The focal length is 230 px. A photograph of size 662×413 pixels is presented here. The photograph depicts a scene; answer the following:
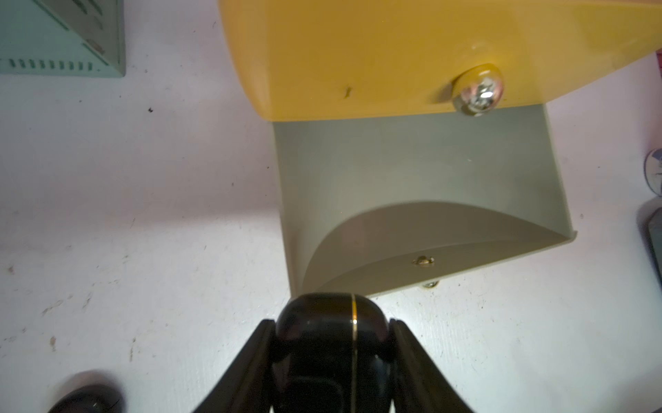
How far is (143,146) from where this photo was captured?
206 millimetres

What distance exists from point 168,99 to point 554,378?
50.8cm

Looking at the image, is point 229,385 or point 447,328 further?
point 447,328

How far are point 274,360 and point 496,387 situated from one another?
0.998 feet

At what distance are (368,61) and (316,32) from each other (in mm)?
21

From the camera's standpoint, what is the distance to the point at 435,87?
10.4 centimetres

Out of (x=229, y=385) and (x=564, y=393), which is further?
(x=564, y=393)

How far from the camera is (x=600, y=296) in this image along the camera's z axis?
11.70 inches

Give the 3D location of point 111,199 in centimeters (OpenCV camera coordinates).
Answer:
(-18.9, -0.3, 19.8)

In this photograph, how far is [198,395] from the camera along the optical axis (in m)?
0.200

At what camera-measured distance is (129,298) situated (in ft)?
0.641

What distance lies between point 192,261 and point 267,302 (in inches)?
2.97

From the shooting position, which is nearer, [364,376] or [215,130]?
[364,376]

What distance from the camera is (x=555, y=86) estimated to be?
0.122 meters

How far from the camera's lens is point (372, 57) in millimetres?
78

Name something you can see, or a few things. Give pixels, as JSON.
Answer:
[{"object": "open grey-green bottom drawer", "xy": [412, 171]}]

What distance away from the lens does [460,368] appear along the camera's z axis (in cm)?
25.0

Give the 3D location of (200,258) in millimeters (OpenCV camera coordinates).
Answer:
(-119, 47, 208)
